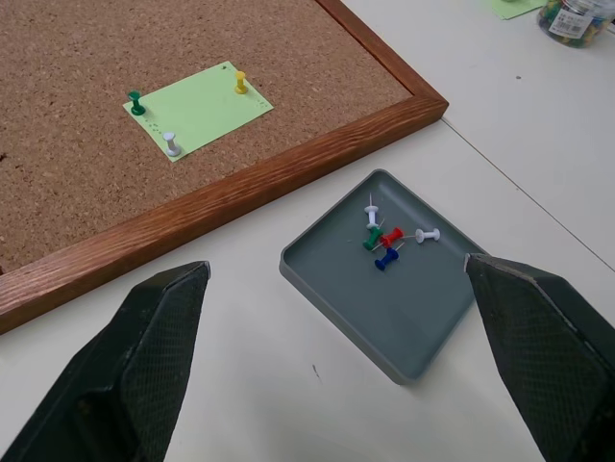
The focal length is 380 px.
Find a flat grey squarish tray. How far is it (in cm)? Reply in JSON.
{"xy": [423, 322], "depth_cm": 19.6}
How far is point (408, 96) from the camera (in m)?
0.267
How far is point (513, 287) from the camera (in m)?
0.080
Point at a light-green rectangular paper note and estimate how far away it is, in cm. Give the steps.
Pixel: (197, 108)
Opposite edges: (148, 133), (246, 81)
Apparent size = √((246 - 148)² + (133 - 81)²) = 111 px
Real size ≈ 6.9 cm
Distance from the camera = focal length · real size / apparent size = 380 · 6.9 / 111 = 23.6 cm
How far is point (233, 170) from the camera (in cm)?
21.0
